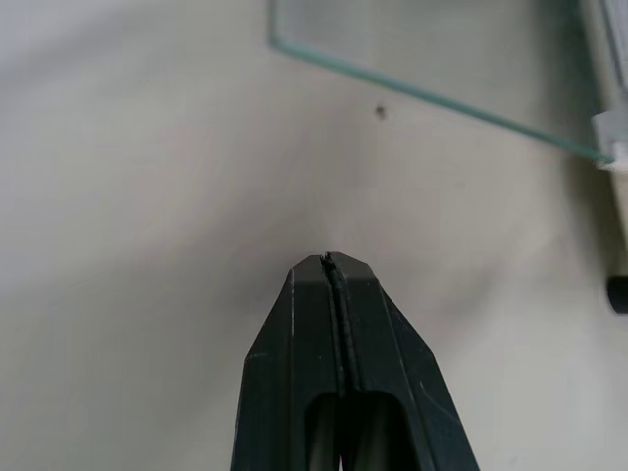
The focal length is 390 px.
Checking the spot at [366, 117] against the spot at [315, 351], the farther from the camera turns out to be the spot at [366, 117].
Along the camera's viewing axis, the spot at [230, 285] is 90 millimetres out.
The camera is separated from the spot at [416, 363] by 62 millimetres.
The distance of the spot at [359, 458] from the spot at [230, 285] is about 45 millimetres.
